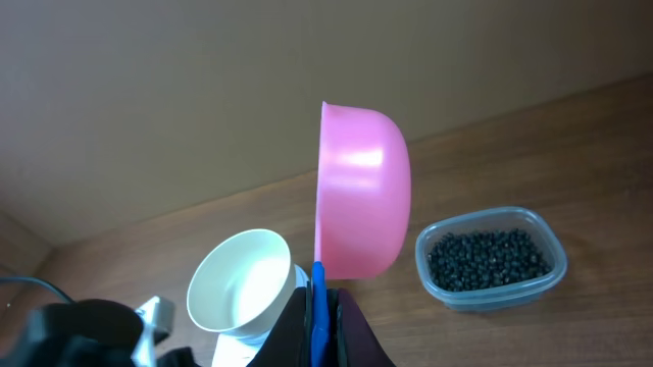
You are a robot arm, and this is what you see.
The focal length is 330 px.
The bowl at [504, 218] less wide than 0.08 m?
A: Yes B: No
B

Estimate the distance between the camera and the bowl at [504, 218].
A: 0.241 m B: 0.432 m
B

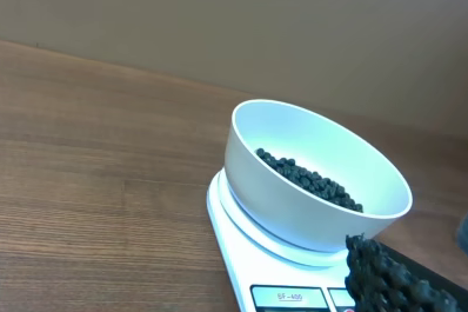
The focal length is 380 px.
Estimate the distance between the camera and the scale.
A: 0.814 m B: 1.327 m C: 0.499 m D: 0.306 m
D

